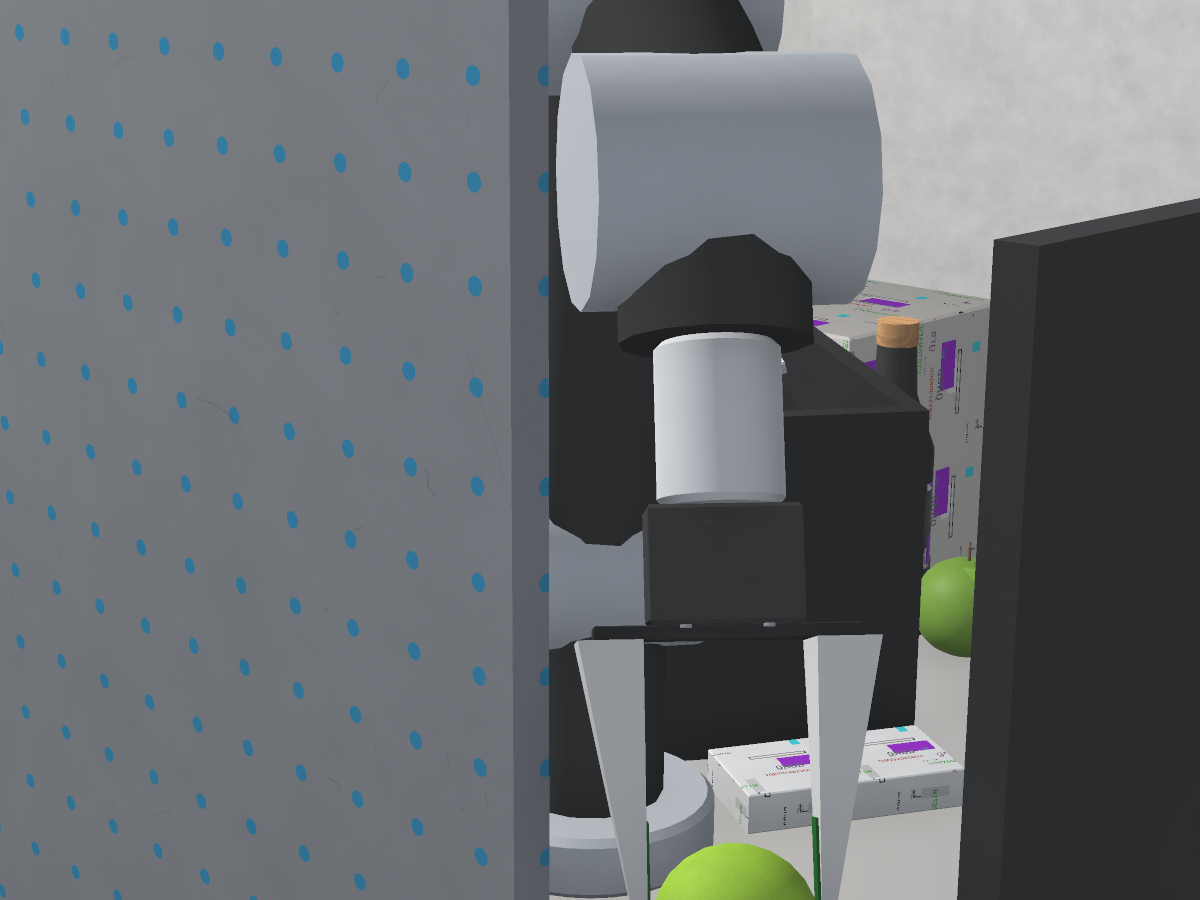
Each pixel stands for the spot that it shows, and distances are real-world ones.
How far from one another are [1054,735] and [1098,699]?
34mm

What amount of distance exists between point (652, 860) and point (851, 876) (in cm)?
11.5

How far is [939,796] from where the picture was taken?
4.021 ft

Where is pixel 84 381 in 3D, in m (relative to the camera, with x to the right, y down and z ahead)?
(-0.247, -0.033, 0.993)

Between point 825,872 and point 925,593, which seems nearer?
point 825,872

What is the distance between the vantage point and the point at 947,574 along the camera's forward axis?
145.2 cm

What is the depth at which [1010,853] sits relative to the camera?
836mm

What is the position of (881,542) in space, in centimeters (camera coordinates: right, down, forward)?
(17.4, 5.7, 128.0)

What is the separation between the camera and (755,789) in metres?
1.196

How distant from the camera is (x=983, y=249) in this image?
3968 millimetres

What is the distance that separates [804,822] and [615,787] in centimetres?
40.2

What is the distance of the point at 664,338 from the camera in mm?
852

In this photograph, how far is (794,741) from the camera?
1264 millimetres

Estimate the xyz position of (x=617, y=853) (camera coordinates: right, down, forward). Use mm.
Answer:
(9, 216, 1108)

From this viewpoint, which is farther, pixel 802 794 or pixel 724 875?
pixel 802 794

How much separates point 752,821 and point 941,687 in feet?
0.893

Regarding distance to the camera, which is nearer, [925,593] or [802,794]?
[802,794]

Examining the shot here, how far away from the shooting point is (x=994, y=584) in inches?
31.86

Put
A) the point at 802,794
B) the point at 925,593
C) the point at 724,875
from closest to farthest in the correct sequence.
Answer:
the point at 724,875, the point at 802,794, the point at 925,593

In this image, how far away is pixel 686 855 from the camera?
44.61 inches

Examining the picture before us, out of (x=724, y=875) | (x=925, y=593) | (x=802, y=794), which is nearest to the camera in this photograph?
(x=724, y=875)

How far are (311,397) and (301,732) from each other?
6.16 inches

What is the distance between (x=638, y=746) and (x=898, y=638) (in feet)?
1.651
